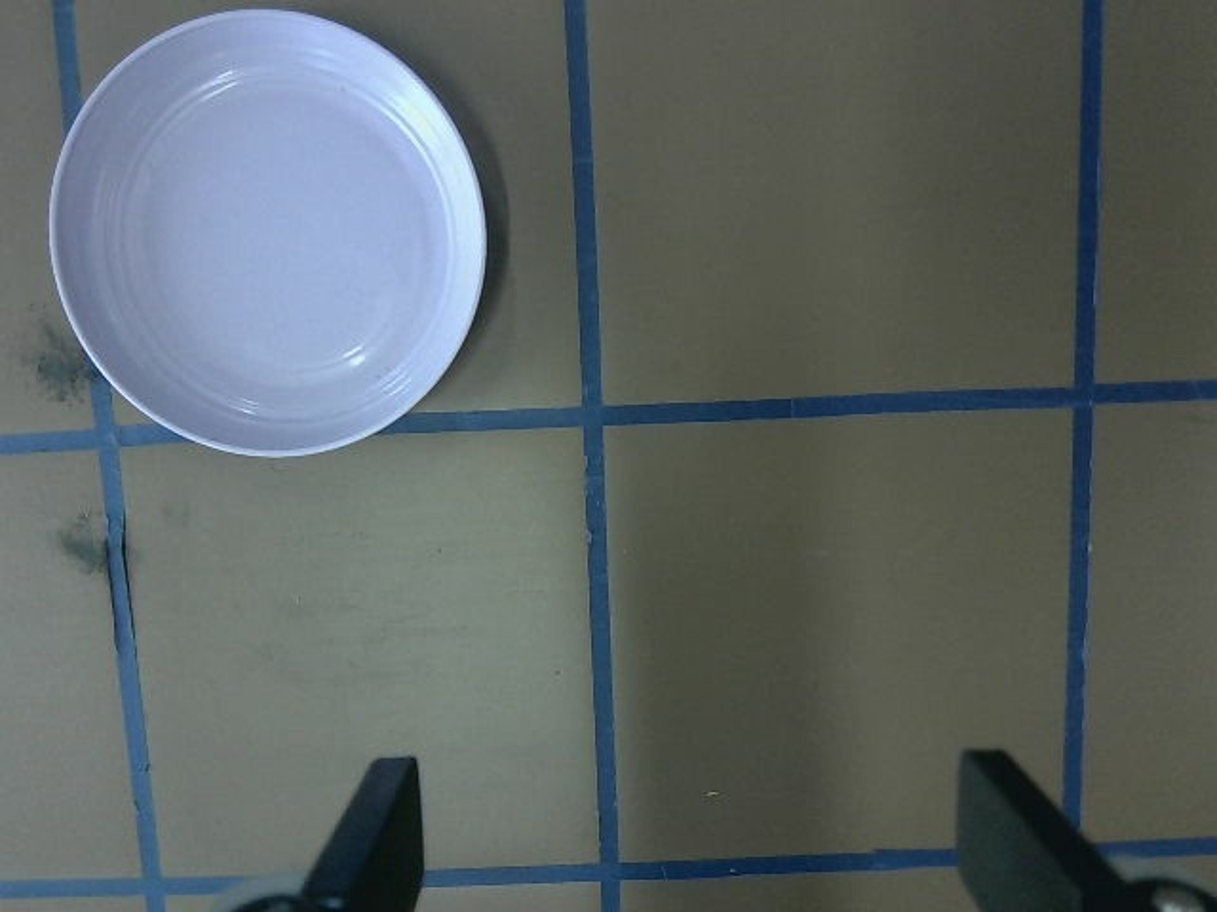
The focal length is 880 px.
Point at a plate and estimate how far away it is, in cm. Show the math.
Position in the image: (269, 219)
Opposite edges: (50, 232), (483, 232)
Size in pixels = 483 - 50 = 433 px
Physical size ≈ 19.6 cm
Distance from the camera = focal length × physical size / size in pixels = 880 × 19.6 / 433 = 39.8 cm
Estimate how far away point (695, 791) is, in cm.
45.1
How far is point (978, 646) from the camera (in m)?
0.44
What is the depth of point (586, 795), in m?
0.45
